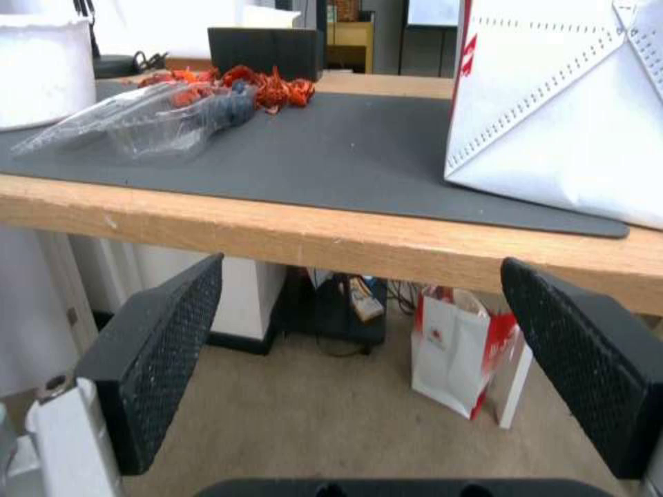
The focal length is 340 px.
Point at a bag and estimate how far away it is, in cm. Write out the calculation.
Location: (461, 339)
Edges: (426, 395), (478, 299)
Apparent size = √((478 − 426)² + (395 − 299)²) = 109 px
Physical size ≈ 31.8 cm
Depth = focal length × physical size / apparent size = 340 × 31.8 / 109 = 99.2 cm
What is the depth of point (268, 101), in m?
0.50
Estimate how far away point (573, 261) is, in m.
0.21
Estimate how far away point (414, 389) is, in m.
1.15
